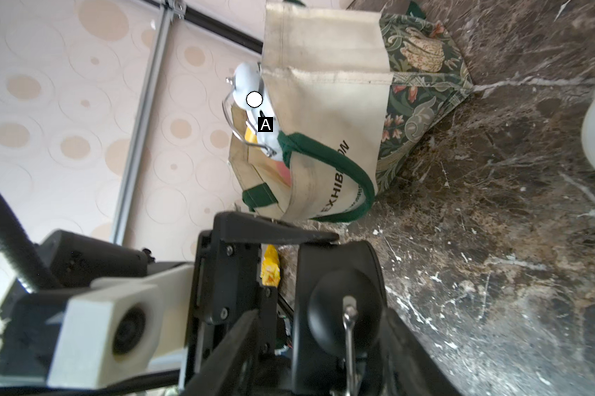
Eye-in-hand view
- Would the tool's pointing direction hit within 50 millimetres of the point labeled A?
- No
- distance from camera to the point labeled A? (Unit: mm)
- Around 254 millimetres
